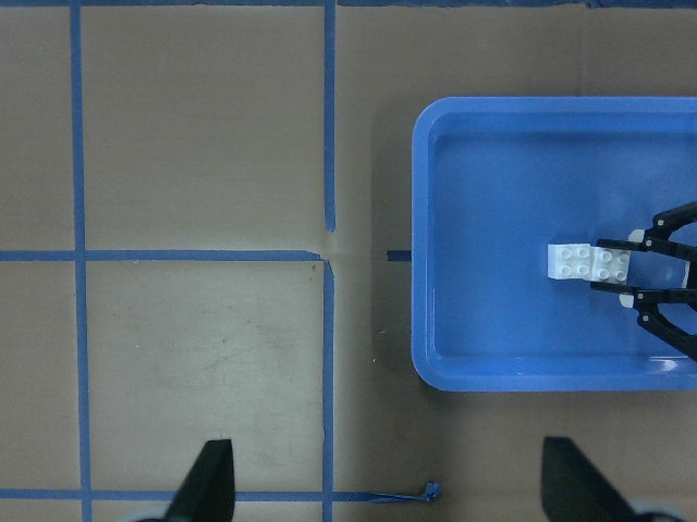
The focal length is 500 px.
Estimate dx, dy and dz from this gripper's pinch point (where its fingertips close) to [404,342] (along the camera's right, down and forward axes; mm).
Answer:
(38, 22, 333)

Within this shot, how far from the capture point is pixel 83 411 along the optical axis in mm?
500

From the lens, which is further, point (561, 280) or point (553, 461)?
point (561, 280)

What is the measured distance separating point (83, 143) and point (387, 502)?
0.46m

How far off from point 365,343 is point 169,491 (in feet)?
0.81

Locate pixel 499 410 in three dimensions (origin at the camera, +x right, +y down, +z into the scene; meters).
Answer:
(0.144, 0.148, 0.496)

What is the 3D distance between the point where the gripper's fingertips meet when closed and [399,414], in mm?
351

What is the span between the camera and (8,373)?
49.8 centimetres

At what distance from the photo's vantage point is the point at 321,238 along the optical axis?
1.601 ft

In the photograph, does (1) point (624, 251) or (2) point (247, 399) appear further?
(2) point (247, 399)

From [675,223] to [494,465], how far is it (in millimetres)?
280

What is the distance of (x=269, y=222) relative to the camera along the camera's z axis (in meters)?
0.49

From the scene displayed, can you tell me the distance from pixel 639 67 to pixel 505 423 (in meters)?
0.37

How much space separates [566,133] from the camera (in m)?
0.48

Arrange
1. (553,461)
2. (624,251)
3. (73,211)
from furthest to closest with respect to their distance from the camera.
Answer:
(73,211) → (624,251) → (553,461)

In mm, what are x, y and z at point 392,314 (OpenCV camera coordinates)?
(38, 53, 492)

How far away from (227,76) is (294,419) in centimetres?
33.9

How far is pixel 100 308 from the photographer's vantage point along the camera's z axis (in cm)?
49.4

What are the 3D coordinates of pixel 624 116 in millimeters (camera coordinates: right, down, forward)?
(248, -131, 460)

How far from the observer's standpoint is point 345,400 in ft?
1.63

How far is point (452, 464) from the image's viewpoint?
1.640 feet

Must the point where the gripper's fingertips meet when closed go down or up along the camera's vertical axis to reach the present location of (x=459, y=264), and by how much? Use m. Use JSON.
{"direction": "up", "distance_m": 0.054}

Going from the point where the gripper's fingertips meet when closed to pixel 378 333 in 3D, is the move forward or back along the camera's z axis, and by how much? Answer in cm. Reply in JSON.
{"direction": "forward", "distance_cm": 33.3}

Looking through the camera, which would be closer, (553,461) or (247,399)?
(553,461)

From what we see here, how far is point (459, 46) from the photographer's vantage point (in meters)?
0.48

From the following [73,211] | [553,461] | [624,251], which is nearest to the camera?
[553,461]

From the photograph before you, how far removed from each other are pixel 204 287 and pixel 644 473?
0.47m
